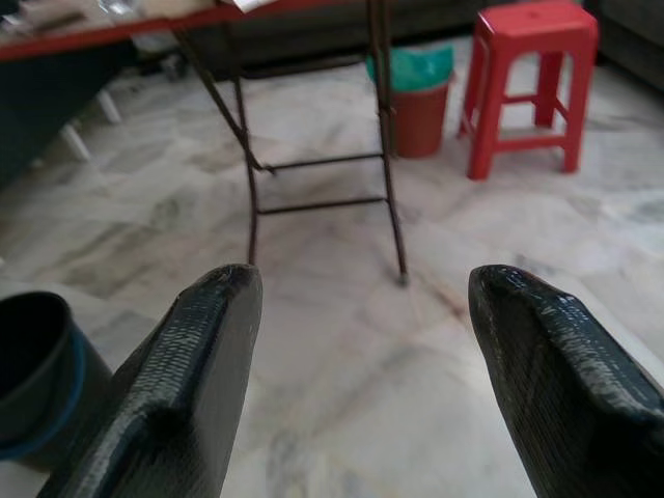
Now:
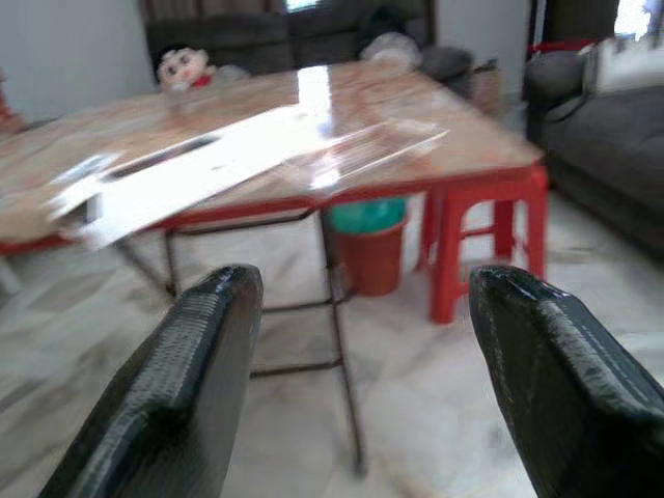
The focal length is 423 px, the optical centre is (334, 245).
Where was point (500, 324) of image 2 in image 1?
on the gripper
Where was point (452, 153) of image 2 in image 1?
out of view
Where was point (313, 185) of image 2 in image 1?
out of view
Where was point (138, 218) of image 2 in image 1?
out of view
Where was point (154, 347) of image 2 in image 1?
on the gripper
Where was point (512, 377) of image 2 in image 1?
on the gripper
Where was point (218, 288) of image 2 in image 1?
on the gripper
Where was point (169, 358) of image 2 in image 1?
on the gripper
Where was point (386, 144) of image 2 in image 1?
out of view
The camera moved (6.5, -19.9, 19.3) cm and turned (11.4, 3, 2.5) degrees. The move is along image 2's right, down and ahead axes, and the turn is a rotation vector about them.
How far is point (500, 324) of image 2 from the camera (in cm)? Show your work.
Same point in image 1: it moves with the camera, so can't triangulate
Estimated depth ~ 8.5 cm
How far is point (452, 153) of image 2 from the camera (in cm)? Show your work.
Same point in image 1: out of view, so can't triangulate
Estimated depth ~ 43.2 cm
